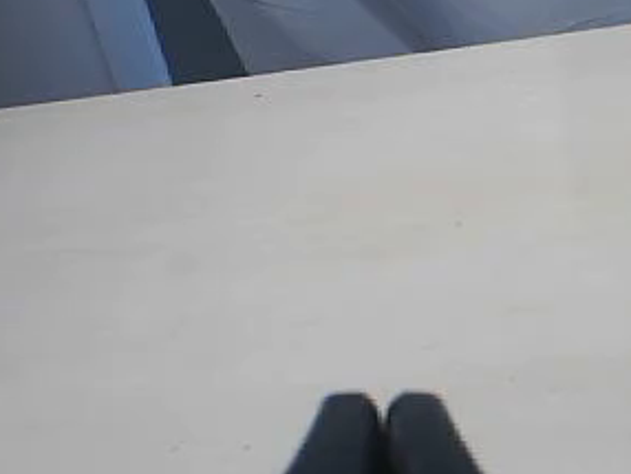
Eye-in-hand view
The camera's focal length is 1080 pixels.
how far away is the spot at pixel (312, 47) from the camera in this shot
Answer:
Approx. 97.3 cm.
For this image, determine the depth of the spot at pixel (62, 173).
Answer:
Approx. 65.1 cm.
What's the distance between the spot at pixel (457, 338) and the spot at pixel (5, 360)?
Answer:
Approx. 20.3 cm.
Which of the spot at pixel (5, 360) and the spot at pixel (111, 151) is the camera farther from?
Answer:
The spot at pixel (111, 151).
At what distance from the camera does the spot at pixel (457, 338) appear?
Answer:
Approx. 43.5 cm.
From where this photo was taken, how far away is the spot at pixel (453, 263)?
Answer:
Approx. 48.0 cm.
How far is the spot at pixel (318, 38) from where the picture was taken?
Answer:
Approx. 96.4 cm.
Estimate the true distance between the spot at pixel (318, 38) and the spot at pixel (62, 173).
Answer:
Approx. 37.5 cm.
